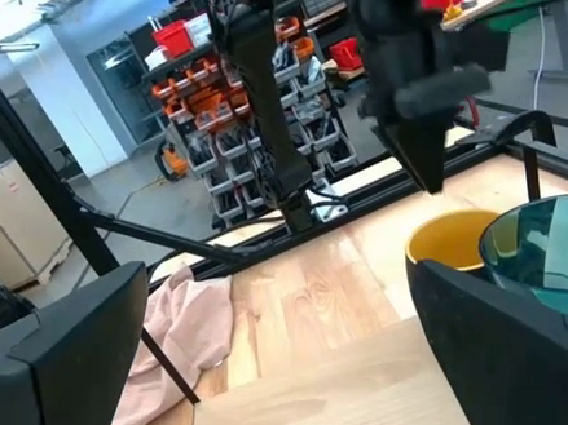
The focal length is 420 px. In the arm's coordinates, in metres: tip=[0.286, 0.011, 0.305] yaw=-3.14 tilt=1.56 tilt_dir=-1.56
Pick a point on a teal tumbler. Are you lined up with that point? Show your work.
Teal tumbler: pixel (566, 247)
Spot straight below the gripper: below the picture
Error right in the picture ≈ 0.152 m
Error up in the picture ≈ 0.152 m
Picture right, in the arm's axes = (cos(yaw), sin(yaw)) = (cos(-3.14), sin(-3.14)) = (-1.000, -0.002)
Picture up, in the arm's axes = (-sin(yaw), cos(yaw)) = (0.002, -1.000)
Move = error right × picture right + error up × picture up = 0.152 × (-1.000, -0.002) + 0.152 × (0.002, -1.000) = (-0.152, -0.152) m
Goal = tip + move = (0.286, 0.011) + (-0.152, -0.152) = (0.134, -0.141) m
Length of the move = √((-0.152)² + (-0.152)²) = 0.215 m
Lined up (within 0.02 m)? 0.215 ≥ 0.02, so no
